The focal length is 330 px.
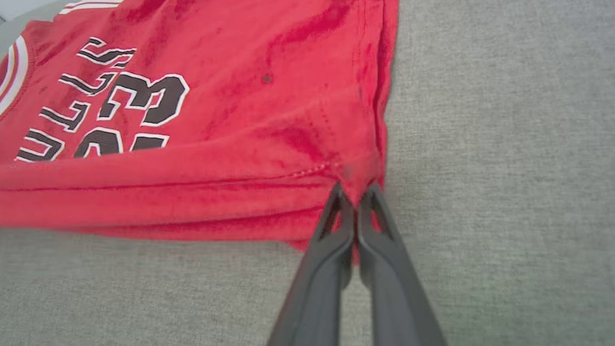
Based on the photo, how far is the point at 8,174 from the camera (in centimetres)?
22.8

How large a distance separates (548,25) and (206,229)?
224mm

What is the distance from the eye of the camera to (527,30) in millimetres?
173

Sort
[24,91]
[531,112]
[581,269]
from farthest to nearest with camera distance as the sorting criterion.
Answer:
[24,91] → [531,112] → [581,269]

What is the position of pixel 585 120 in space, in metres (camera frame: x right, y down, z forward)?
(0.133, -0.025, 0.140)

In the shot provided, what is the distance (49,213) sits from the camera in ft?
0.715

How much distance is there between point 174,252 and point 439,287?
0.467 ft

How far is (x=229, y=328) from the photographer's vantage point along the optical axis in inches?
6.51

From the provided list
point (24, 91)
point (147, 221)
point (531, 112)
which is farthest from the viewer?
point (24, 91)

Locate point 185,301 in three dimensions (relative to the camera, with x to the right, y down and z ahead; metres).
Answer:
(-0.063, 0.067, 0.180)

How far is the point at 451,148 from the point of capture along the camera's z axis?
15.7 centimetres

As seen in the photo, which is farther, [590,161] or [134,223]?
[134,223]

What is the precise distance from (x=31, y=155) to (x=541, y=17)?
1.218ft

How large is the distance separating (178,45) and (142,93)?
0.164 ft

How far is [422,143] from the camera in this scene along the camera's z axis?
0.164 meters

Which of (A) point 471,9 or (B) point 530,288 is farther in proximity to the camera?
(A) point 471,9

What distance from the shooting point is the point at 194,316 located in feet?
0.574

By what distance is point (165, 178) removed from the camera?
0.183m

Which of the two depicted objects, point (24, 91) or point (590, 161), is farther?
point (24, 91)

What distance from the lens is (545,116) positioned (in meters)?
0.147

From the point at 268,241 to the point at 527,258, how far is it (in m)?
0.122

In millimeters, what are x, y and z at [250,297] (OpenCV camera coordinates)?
(-28, 61, 167)

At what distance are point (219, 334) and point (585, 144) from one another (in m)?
0.197
